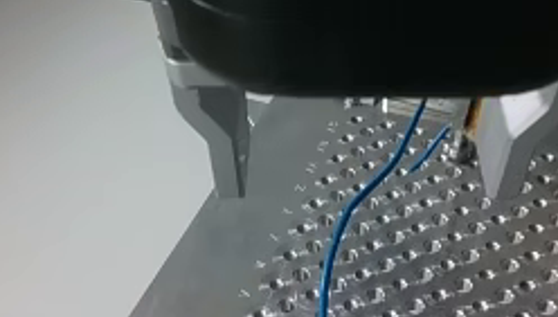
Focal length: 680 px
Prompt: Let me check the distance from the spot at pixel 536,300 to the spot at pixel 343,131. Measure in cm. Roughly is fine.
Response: 16

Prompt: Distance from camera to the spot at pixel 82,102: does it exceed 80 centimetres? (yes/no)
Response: Yes.

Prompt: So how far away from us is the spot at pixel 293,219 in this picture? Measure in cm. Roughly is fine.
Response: 39

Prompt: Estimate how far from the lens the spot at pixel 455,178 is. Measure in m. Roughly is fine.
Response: 0.40

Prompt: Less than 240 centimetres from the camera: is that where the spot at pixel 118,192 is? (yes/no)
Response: Yes.

